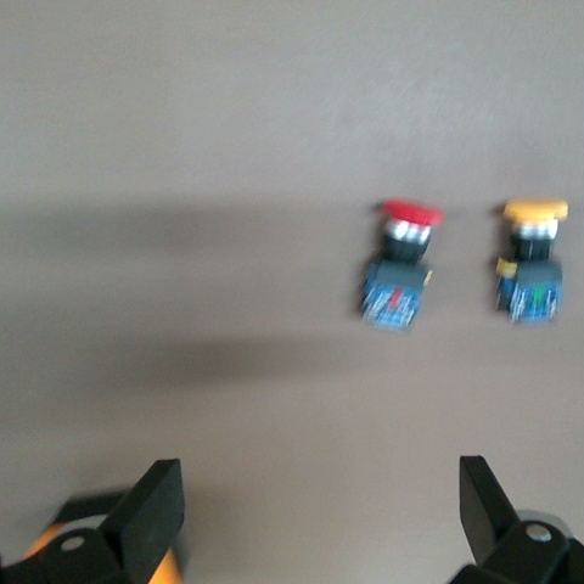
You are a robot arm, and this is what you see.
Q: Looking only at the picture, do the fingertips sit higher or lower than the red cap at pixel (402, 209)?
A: lower
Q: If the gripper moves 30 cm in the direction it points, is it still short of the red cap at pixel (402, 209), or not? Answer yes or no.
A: no
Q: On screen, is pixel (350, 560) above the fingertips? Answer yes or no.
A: no
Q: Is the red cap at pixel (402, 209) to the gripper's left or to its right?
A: right
